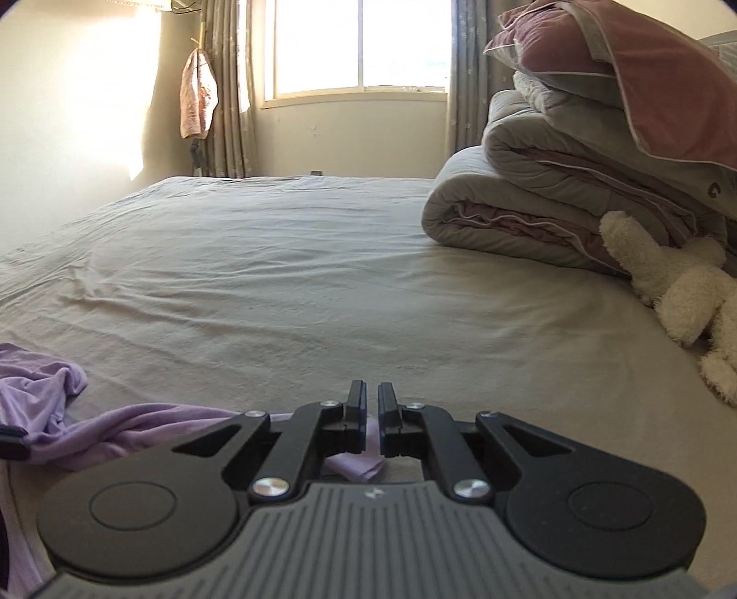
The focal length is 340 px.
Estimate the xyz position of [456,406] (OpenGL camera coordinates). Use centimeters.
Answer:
(6.2, -7.4, -24.1)

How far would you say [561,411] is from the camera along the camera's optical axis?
0.744 ft

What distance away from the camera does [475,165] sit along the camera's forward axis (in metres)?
0.559

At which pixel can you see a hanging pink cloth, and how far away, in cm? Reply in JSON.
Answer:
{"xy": [198, 96], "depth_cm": 185.5}

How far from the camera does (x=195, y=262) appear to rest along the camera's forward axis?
20.03 inches

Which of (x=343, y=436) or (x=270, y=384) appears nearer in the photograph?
(x=343, y=436)

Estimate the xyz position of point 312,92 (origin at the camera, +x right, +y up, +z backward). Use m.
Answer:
(-0.429, 1.546, -2.115)

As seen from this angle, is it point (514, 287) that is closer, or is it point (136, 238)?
point (514, 287)

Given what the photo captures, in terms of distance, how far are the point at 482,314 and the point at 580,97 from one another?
342 millimetres

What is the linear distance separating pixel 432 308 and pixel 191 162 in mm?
2644

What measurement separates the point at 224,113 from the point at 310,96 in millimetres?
647

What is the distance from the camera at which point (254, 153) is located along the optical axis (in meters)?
2.306

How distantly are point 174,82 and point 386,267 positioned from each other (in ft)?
8.525

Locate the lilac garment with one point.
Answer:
[115,423]

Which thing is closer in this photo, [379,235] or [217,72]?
[379,235]

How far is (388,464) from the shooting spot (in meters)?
0.179

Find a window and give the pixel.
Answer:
(359, 41)

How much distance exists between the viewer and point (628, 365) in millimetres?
258

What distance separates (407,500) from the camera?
54 millimetres

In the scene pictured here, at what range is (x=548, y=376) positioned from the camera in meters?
0.262
